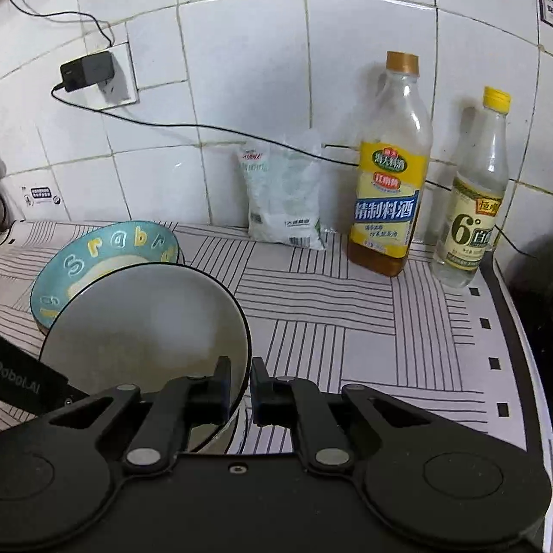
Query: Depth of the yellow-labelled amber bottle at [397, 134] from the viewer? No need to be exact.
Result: Around 260 millimetres
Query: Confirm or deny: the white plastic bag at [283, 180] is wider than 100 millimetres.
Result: Nope
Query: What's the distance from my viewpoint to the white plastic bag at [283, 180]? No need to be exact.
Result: Around 356 millimetres
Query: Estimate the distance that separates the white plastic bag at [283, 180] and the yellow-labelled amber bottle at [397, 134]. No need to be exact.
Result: Around 145 millimetres
